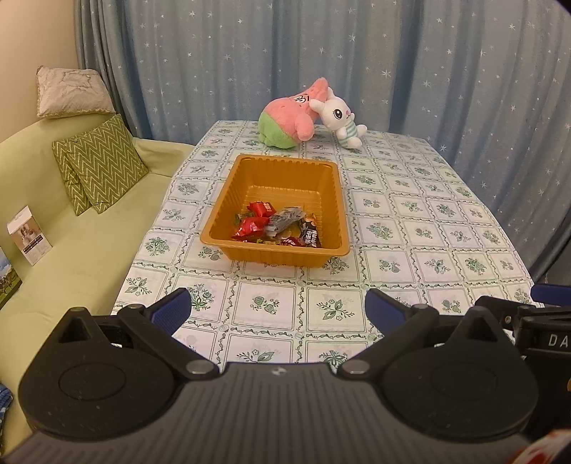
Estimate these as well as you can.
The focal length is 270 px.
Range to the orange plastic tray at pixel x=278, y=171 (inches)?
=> ~22.1 inches
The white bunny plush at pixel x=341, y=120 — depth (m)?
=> ~0.679 meters
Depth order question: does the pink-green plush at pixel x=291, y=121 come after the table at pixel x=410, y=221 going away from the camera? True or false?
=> true
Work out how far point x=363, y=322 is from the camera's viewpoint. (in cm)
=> ~34.4 centimeters
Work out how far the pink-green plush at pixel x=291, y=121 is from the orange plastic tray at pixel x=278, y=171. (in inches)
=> ~7.1 inches
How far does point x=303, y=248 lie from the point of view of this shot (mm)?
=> ~362 millimeters
